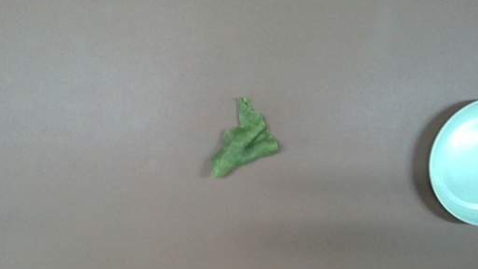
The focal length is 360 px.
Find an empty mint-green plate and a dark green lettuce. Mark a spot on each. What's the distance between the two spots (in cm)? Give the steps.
Empty mint-green plate: at (471, 162), depth ≈ 56.4 cm
Dark green lettuce: at (244, 141), depth ≈ 54.9 cm
Difference in the image plane ≈ 36.3 cm
Depth difference = 56.4 − 54.9 = 1.5 cm
Distance = √(difference in the image plane² + depth difference²) = √(36.3² + 1.5²) = 36.3 cm
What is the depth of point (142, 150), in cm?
57.3
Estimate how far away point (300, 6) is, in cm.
54.3
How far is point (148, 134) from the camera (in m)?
0.570
